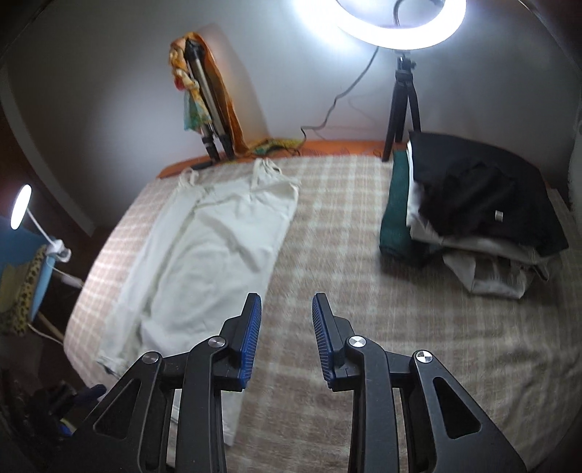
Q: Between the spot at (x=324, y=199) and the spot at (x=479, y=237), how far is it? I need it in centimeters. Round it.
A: 23
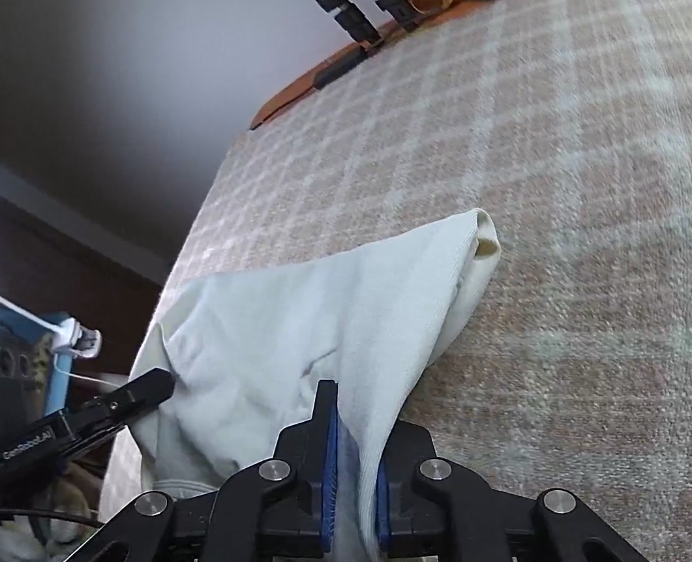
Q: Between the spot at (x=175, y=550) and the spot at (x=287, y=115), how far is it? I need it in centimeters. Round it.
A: 44
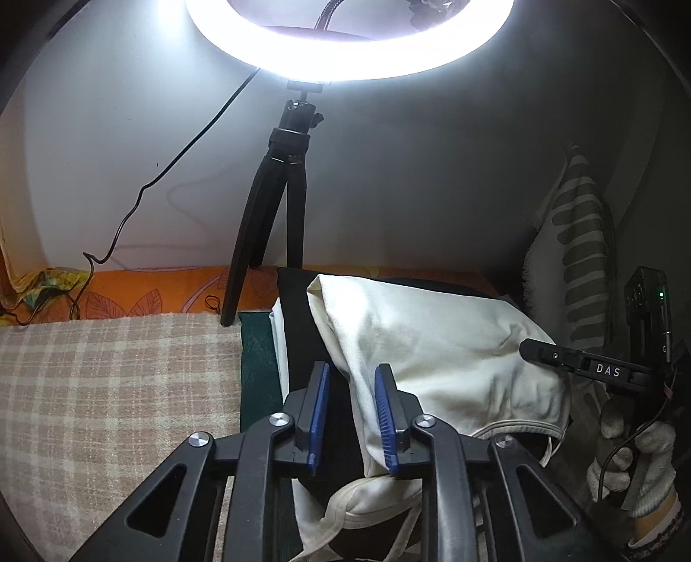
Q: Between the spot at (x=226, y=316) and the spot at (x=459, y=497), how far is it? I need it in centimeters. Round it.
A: 23
